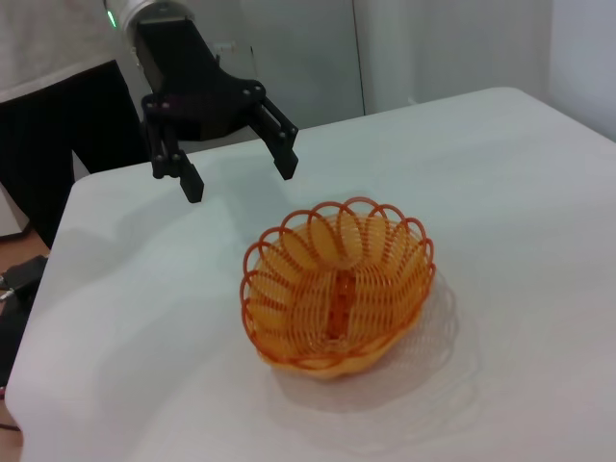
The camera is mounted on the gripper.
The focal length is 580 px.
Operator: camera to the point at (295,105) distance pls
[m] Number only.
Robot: 1.833
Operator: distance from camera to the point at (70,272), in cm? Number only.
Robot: 54.2
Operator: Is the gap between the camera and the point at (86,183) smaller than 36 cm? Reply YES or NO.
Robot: NO
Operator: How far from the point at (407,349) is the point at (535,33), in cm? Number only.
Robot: 56.1
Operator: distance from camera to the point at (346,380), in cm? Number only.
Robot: 39.6
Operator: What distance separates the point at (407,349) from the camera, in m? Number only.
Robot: 0.415
